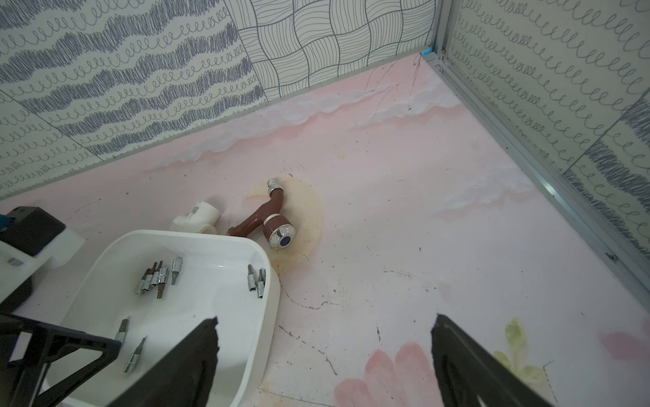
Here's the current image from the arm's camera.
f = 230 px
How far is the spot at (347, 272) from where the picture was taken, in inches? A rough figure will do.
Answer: 11 in
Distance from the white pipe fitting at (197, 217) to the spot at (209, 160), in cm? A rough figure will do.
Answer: 15 cm
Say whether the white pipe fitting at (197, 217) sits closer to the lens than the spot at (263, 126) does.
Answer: Yes
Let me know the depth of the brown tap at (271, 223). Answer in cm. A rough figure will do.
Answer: 30 cm
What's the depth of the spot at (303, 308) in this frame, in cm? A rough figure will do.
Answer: 28 cm
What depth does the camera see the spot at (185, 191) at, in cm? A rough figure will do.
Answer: 41 cm
